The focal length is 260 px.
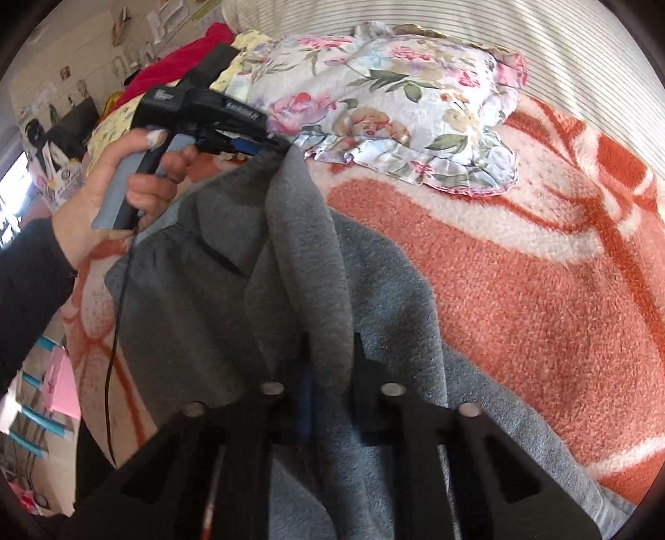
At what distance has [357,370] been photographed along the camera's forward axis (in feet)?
0.30

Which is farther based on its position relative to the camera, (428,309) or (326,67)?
(326,67)

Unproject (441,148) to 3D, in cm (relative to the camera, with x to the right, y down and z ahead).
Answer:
(12.2, -13.8, 23.6)

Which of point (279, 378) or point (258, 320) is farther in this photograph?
point (258, 320)

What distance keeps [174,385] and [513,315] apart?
10.48 inches

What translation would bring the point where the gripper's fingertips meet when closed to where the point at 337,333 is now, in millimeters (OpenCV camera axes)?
(2, -12, -24)

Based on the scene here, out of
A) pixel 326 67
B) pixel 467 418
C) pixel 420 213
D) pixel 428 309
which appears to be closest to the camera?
pixel 467 418

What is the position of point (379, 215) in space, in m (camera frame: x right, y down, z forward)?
(0.045, -0.054, 0.225)

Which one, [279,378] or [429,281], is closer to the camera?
[279,378]

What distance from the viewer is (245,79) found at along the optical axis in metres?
0.33

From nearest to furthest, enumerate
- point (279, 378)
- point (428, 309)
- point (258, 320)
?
point (279, 378) < point (428, 309) < point (258, 320)

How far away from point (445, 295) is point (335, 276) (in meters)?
0.10

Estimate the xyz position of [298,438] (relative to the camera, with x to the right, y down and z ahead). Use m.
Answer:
(-0.009, 0.049, 0.065)

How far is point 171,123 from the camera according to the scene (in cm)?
15.5

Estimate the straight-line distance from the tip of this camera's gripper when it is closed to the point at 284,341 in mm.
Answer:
25

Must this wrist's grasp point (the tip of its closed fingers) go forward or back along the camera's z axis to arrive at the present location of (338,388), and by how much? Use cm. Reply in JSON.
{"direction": "back", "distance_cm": 3.6}

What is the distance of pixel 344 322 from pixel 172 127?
212mm

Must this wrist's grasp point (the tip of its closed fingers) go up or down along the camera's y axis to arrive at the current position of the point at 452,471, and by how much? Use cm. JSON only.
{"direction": "down", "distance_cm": 2.3}

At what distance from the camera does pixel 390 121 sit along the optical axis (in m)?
0.24

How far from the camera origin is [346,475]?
0.08 metres

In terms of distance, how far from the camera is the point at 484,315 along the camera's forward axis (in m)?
0.16

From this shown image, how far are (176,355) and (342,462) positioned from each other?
0.16m

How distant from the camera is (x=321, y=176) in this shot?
0.27m

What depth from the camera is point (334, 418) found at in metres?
0.09

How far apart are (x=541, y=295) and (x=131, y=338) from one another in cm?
37.3

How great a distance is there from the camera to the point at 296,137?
31.7 centimetres
